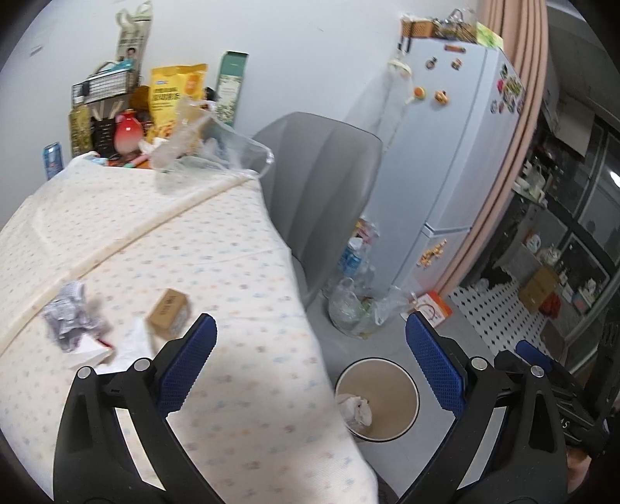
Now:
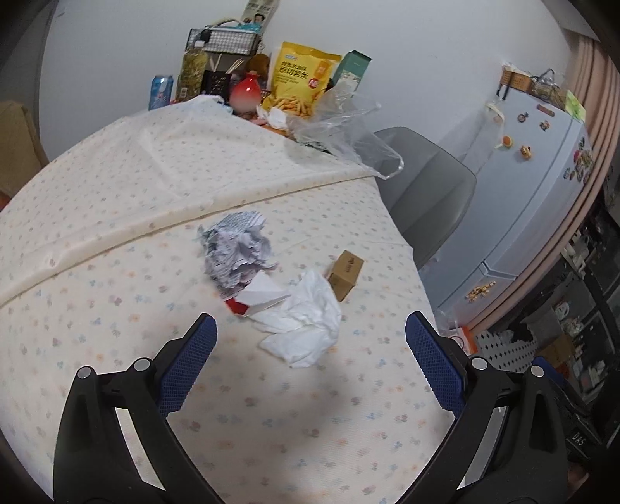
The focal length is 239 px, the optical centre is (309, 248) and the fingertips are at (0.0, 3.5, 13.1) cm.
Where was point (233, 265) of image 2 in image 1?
[60, 335]
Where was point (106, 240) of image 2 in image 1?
[12, 329]
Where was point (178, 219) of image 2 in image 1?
[50, 296]
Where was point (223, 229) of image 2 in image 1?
[55, 304]
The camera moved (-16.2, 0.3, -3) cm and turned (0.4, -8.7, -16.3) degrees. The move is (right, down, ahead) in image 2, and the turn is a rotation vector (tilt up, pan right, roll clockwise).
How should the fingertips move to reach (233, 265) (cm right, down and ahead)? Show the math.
In image 1: (60, 335)
Lens distortion: too large to triangulate
Depth ≈ 16.5 cm
Right of the camera ≈ -5.4 cm
Down from the camera ≈ 1.2 cm
From the fingertips = (right, down, depth) - fingertips = (-5.4, 1.2, 16.5) - (0.0, 3.5, 13.1) = (-5.4, -2.3, 3.4) cm
Between the fingers? no
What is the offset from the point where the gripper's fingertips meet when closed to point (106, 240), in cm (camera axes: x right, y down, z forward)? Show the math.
In image 1: (12, 329)
Lens distortion: too large to triangulate
Depth ≈ 17.6 cm
Right of the camera ≈ -20.6 cm
Down from the camera ≈ -0.8 cm
From the fingertips = (right, down, depth) - fingertips = (-20.6, -0.8, 17.6) - (0.0, 3.5, 13.1) = (-20.6, -4.3, 4.5) cm
Between the fingers? no
